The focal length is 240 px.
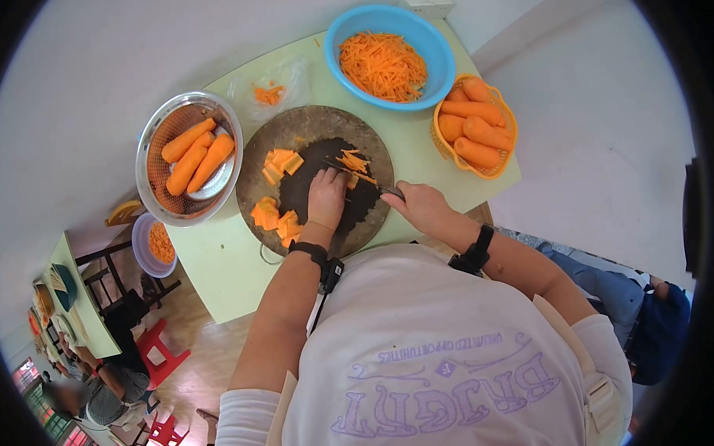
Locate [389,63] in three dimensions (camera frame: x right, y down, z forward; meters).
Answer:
(0.074, -0.326, 0.409)

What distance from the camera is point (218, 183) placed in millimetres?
494

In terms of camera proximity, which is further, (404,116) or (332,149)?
(404,116)

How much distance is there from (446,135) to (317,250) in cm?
35.2

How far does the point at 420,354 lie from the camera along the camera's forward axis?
17.4 cm

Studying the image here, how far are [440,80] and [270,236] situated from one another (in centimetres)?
52.7

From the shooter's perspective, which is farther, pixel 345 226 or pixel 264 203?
pixel 345 226

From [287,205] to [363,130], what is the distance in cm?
23.0

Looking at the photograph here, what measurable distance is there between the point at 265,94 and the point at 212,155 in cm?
18.7

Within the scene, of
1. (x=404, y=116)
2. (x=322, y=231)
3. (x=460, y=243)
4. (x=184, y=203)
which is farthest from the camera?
(x=404, y=116)

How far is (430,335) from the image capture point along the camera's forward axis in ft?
0.589

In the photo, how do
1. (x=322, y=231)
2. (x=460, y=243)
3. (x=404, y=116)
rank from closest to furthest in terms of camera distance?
(x=460, y=243)
(x=322, y=231)
(x=404, y=116)

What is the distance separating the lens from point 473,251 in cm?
33.6

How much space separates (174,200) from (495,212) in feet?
4.786

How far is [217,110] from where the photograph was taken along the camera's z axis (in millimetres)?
406

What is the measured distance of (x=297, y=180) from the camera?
0.485 metres

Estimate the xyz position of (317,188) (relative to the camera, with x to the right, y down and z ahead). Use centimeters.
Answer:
(-7.4, -6.5, 43.7)

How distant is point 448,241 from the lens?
0.361 metres

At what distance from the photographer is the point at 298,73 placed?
1.351ft

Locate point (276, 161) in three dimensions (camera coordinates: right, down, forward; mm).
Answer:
(-165, -128, 460)

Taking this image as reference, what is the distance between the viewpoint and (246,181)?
0.467 m

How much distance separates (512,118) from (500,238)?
378 mm
